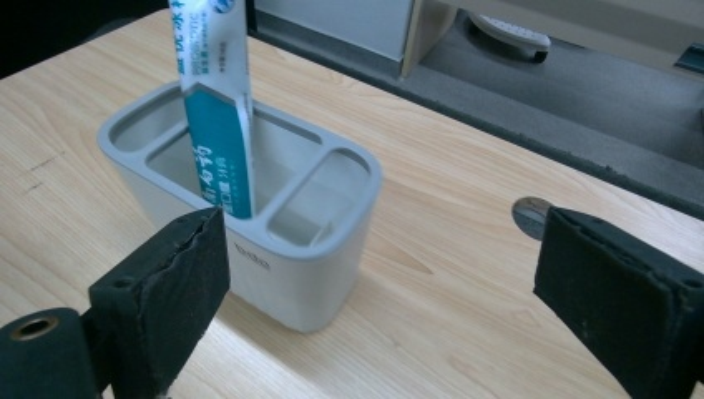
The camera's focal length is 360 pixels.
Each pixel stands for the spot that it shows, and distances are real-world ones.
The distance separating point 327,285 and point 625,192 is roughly 0.328 meters.
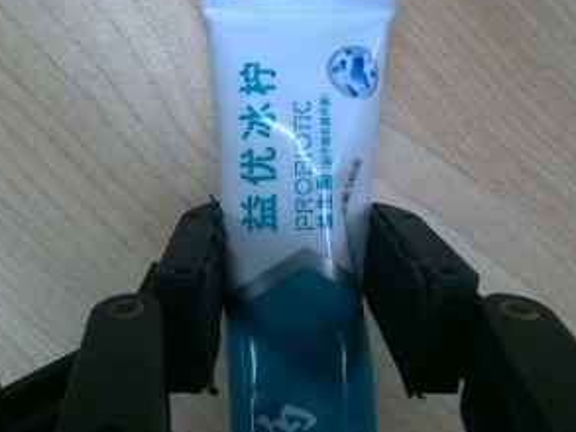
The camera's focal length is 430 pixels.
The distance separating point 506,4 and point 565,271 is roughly 0.073 meters.
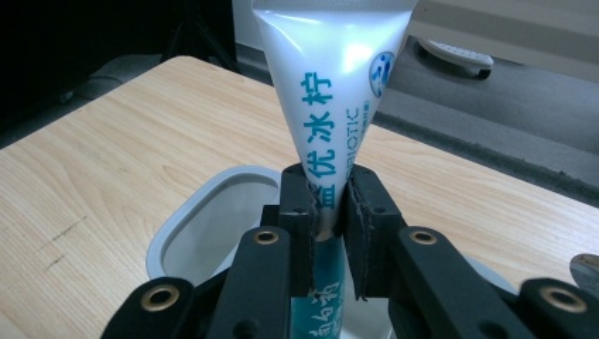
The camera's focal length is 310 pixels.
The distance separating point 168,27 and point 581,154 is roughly 1.838 meters.
